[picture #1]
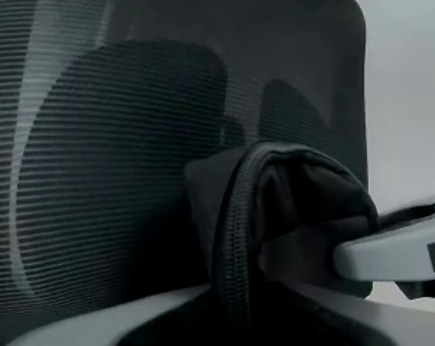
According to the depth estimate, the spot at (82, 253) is 13cm from the camera.
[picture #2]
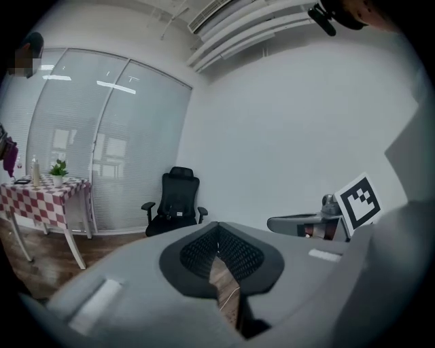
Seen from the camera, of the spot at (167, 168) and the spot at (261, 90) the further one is the spot at (167, 168).
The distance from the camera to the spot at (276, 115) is 83cm.
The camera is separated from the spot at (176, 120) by 138cm.
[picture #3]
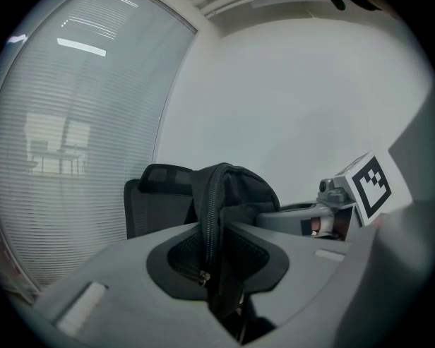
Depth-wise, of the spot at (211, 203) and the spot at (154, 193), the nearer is the spot at (211, 203).
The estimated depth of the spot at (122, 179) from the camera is 50cm.
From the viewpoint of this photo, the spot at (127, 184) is 51cm away.
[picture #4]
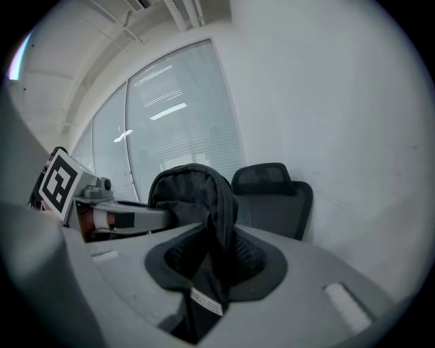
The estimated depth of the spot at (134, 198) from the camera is 94cm.
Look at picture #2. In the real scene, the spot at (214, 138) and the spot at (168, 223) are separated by 119cm, point to point.
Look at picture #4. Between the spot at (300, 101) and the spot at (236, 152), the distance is 49cm.
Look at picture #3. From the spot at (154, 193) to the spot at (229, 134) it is 58cm.
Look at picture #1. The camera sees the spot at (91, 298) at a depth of 13cm.
